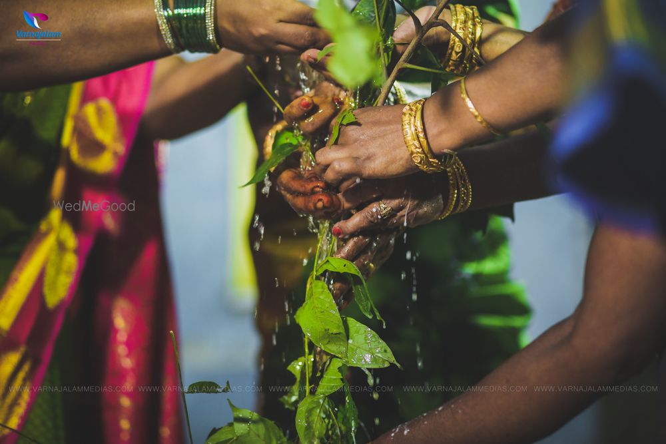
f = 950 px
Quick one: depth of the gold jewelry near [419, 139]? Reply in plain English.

Relative to the camera, the gold jewelry near [419, 139] sits at a depth of 85.4 cm.

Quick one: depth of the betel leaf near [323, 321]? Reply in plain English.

Relative to the camera, the betel leaf near [323, 321] sits at a depth of 84.8 cm.

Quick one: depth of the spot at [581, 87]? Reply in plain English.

Relative to the camera, the spot at [581, 87] sits at a depth of 71.2 cm.

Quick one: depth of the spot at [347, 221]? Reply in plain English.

Relative to the camera, the spot at [347, 221] sits at a depth of 92.8 cm.

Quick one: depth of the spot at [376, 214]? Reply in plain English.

Relative to the camera, the spot at [376, 214] sits at a depth of 93.0 cm.

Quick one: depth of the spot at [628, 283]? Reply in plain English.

Relative to the camera, the spot at [628, 283] sits at a depth of 73.9 cm.

